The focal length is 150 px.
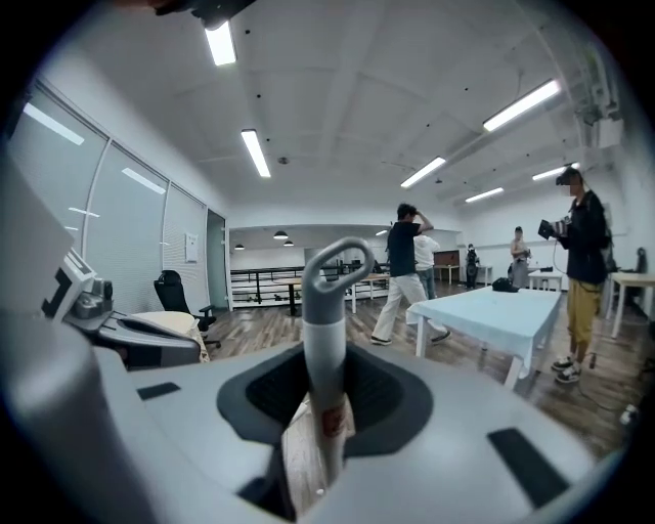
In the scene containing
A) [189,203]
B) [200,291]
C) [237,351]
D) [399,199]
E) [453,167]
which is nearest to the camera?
[237,351]

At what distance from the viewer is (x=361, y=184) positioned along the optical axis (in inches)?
160.69

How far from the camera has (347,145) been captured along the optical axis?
9.349 ft

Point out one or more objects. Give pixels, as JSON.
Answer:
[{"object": "broom handle", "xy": [325, 337]}]

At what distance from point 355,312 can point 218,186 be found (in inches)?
180.11

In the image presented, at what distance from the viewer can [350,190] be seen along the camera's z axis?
4033 millimetres

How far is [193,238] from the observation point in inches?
83.25

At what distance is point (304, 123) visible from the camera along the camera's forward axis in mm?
2231

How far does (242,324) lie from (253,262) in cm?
268.7

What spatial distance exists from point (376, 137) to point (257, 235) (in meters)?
4.330

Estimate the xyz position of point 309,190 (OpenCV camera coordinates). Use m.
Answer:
(-0.517, -1.970, 3.809)

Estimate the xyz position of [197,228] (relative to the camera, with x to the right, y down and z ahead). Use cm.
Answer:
(-232.2, -65.0, 218.7)

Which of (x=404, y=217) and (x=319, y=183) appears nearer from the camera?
(x=404, y=217)

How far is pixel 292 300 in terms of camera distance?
10.557ft

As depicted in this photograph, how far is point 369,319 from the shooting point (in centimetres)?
271.8

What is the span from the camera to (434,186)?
405.1cm

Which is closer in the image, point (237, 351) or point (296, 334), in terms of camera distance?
point (237, 351)

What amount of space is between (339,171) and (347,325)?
372.9 cm
